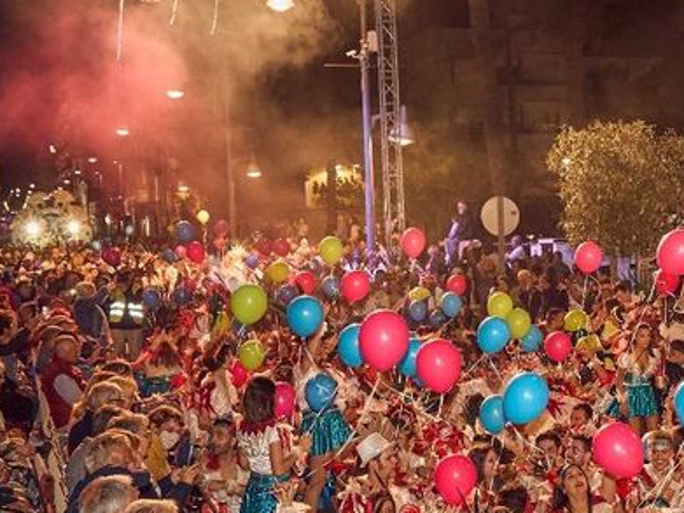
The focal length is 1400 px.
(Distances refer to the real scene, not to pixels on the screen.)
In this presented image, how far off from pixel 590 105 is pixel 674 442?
31.8 meters

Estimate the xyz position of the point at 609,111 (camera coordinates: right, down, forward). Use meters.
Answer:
(7.86, -4.31, 40.87)

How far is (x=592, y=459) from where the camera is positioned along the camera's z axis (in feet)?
31.3

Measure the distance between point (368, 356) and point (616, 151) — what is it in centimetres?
1582

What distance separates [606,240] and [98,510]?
19.3 meters

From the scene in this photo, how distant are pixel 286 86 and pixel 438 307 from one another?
35.2 metres

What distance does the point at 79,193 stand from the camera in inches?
3038

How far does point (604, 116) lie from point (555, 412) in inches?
1210

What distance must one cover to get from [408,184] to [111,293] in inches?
725

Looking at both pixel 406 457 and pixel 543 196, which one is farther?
pixel 543 196

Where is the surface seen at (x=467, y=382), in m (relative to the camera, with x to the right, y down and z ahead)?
(1.14, 1.14, 12.63)

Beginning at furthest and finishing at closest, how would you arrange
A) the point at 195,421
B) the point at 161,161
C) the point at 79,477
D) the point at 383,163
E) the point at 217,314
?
the point at 161,161
the point at 383,163
the point at 217,314
the point at 195,421
the point at 79,477

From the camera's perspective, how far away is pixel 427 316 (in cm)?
1656

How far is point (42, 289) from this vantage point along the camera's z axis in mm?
26115

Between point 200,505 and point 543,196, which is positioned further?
point 543,196

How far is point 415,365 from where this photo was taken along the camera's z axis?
11053 mm

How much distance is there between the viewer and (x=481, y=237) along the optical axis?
39929mm

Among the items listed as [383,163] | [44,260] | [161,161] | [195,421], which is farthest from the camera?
[161,161]

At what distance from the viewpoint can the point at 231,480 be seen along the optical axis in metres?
10.6

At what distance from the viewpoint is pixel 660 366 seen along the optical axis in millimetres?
13493

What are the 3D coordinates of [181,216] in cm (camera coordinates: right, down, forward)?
(-553, -137, 5151)

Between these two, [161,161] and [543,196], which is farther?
[161,161]

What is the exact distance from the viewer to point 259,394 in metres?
10.3
